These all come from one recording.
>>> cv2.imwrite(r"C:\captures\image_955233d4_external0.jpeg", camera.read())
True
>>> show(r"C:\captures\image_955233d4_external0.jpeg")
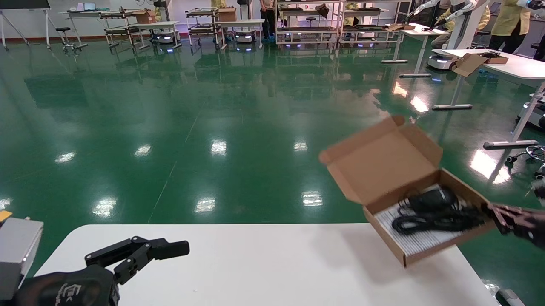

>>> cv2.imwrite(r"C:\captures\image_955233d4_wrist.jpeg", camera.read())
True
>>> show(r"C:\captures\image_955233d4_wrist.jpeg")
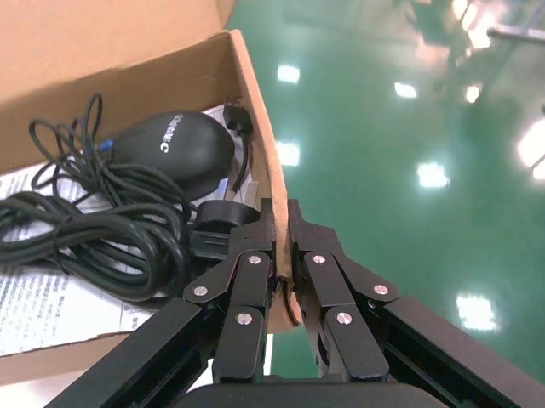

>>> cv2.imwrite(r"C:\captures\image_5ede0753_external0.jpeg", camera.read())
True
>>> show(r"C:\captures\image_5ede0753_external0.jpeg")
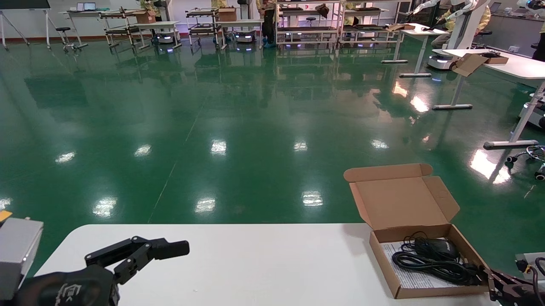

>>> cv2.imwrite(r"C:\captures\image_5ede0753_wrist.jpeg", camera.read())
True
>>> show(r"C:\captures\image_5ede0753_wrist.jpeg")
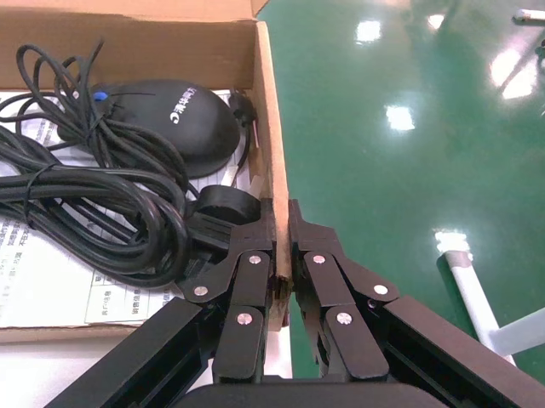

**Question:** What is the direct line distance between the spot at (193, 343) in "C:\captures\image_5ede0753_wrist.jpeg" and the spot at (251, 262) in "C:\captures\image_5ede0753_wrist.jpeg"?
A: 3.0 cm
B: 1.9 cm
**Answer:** A: 3.0 cm

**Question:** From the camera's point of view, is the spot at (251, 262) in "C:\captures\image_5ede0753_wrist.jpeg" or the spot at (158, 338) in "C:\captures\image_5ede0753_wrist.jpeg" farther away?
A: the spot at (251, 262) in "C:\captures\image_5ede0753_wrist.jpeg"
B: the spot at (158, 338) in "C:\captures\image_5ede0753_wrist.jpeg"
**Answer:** A: the spot at (251, 262) in "C:\captures\image_5ede0753_wrist.jpeg"

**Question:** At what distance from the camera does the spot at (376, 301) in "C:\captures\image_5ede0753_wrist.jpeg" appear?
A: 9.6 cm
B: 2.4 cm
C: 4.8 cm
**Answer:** A: 9.6 cm

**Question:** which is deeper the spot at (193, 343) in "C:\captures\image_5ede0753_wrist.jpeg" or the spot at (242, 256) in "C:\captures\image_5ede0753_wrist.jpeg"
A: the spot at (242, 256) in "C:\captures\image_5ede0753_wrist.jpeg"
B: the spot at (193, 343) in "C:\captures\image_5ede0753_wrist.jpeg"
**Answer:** A: the spot at (242, 256) in "C:\captures\image_5ede0753_wrist.jpeg"

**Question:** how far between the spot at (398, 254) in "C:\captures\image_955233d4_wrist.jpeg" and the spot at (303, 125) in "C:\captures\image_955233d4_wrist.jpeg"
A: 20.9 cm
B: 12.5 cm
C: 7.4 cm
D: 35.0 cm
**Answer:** A: 20.9 cm

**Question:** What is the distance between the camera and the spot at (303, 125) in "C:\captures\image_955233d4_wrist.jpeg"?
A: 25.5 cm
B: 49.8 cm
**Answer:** B: 49.8 cm

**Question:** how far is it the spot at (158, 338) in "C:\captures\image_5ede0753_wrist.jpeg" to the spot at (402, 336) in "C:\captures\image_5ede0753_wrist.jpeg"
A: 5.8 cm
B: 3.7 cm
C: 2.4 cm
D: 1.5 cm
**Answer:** A: 5.8 cm

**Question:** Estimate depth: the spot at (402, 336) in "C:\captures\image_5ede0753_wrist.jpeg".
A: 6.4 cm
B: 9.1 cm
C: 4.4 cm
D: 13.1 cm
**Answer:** B: 9.1 cm

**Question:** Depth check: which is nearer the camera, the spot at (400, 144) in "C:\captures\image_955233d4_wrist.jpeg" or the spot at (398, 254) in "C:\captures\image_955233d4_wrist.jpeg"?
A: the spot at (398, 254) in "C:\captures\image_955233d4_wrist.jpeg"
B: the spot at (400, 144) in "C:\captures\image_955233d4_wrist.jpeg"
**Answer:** A: the spot at (398, 254) in "C:\captures\image_955233d4_wrist.jpeg"

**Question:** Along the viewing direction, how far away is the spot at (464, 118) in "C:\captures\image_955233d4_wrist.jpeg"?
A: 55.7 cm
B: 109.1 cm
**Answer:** A: 55.7 cm

